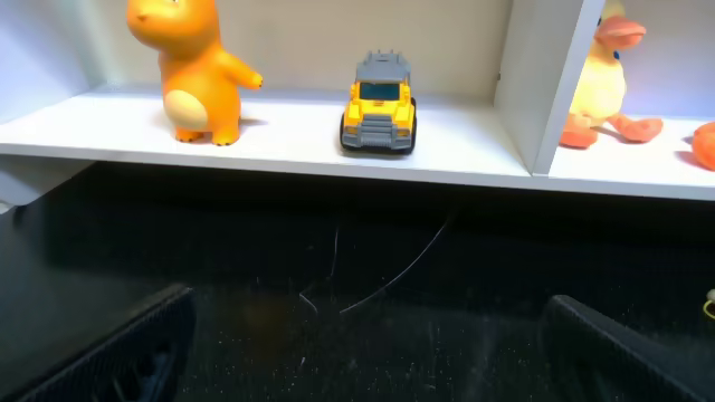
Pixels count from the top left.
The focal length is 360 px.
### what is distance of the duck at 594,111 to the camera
31.9 cm

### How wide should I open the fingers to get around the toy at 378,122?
5.3 cm

